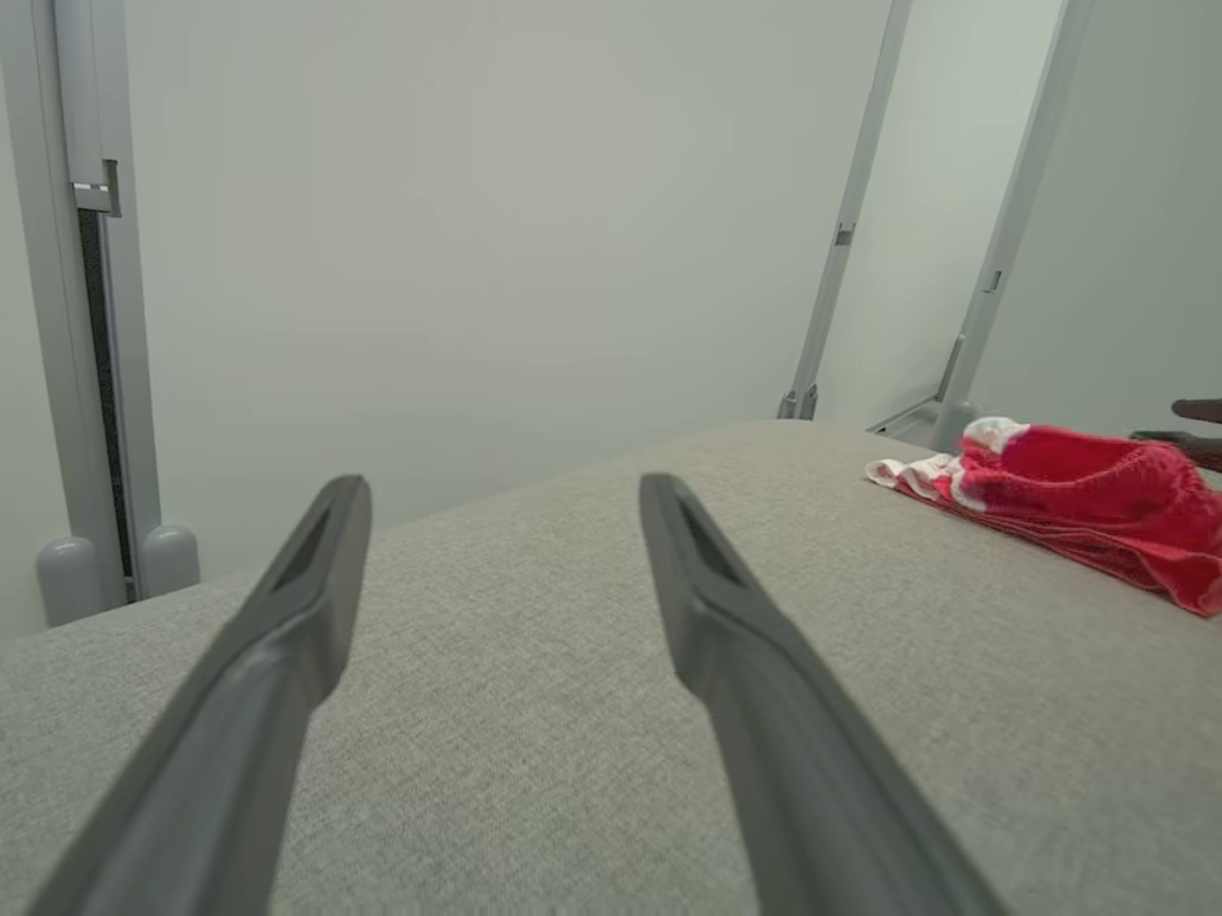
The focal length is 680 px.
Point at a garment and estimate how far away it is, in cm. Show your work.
Location: (1103, 496)
Edges: (1065, 555), (1113, 438)
Span in pixels = sqrt((1113 - 1065)^2 + (555 - 438)^2) = 126 px
Real span: about 6.4 cm
Depth = focal length * real span / span in pixels = 680 * 6.4 / 126 = 34.5 cm
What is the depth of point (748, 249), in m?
0.932
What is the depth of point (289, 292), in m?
0.524
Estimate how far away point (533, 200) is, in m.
0.653
